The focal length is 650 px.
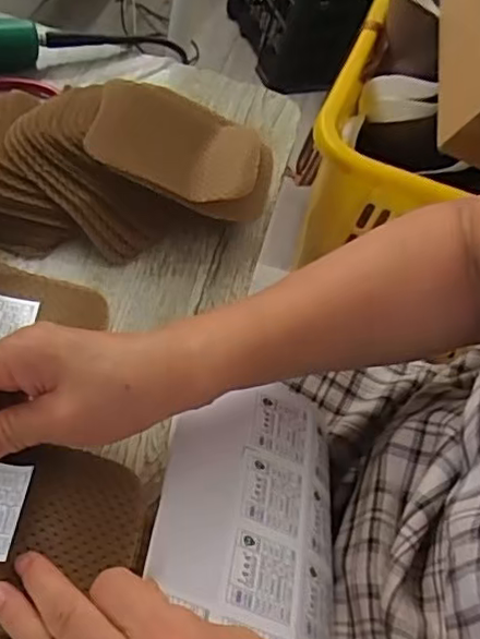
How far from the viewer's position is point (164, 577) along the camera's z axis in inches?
12.15

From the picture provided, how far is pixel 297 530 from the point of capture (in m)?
0.360

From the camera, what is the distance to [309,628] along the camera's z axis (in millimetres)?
334

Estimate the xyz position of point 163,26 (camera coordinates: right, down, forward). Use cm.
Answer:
(-20.9, -74.8, 165.9)

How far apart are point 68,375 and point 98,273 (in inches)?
7.21

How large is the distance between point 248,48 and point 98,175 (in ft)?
4.344

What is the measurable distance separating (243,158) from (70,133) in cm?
12.6

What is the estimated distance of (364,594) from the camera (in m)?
0.357

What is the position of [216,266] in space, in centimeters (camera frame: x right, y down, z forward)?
(-2.2, -3.9, 48.8)

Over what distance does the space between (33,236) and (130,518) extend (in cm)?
22.9

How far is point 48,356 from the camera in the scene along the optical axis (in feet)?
0.950

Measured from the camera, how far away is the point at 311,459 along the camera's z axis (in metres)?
0.397

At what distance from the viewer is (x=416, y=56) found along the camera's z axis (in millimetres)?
1040

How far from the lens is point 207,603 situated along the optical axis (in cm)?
31.2

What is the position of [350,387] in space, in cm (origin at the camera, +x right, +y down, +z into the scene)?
(7.2, 4.8, 48.5)

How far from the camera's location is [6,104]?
1.582 ft

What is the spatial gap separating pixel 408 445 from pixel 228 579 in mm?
141

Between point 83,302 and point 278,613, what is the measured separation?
0.230 meters
